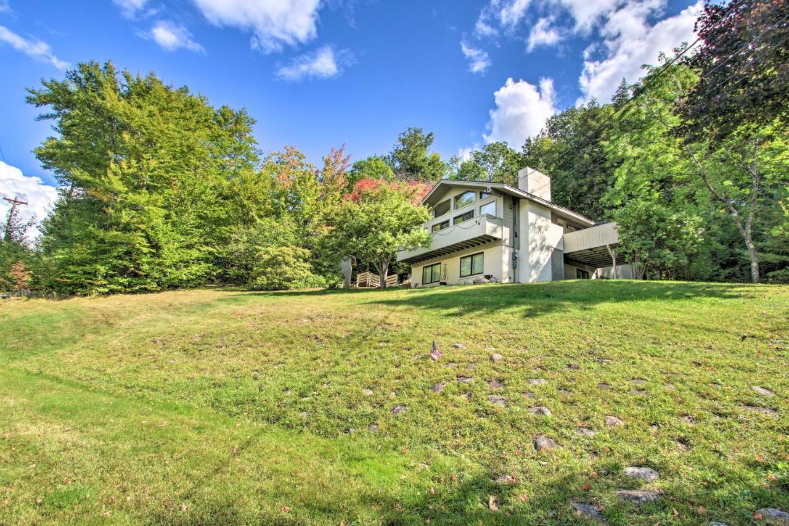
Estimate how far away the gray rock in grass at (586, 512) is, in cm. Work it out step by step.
Endpoints: (573, 508), (599, 512)
Actual size ≈ 24.7 cm
Size in the image = √((599 - 573)² + (512 - 508)²) = 26 px
Focal length ≈ 330 px
Distance = focal length · actual size / size in the image = 330 · 24.7 / 26 = 313.5 cm
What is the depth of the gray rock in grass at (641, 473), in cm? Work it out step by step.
Endpoints: (625, 468), (658, 477)
Actual size ≈ 36.6 cm
Size in the image = √((658 - 625)² + (477 - 468)²) = 34 px
Distance = focal length · actual size / size in the image = 330 · 36.6 / 34 = 355.2 cm
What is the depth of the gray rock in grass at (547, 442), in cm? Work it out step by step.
Endpoints: (534, 446), (558, 444)
Actual size ≈ 31.2 cm
Size in the image = √((558 - 534)² + (446 - 444)²) = 24 px
Distance = focal length · actual size / size in the image = 330 · 31.2 / 24 = 429.0 cm
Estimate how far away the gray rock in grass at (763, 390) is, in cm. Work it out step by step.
Endpoints: (752, 387), (774, 394)
Actual size ≈ 33.3 cm
Size in the image = √((774 - 752)² + (394 - 387)²) = 23 px
Distance = focal length · actual size / size in the image = 330 · 33.3 / 23 = 477.8 cm
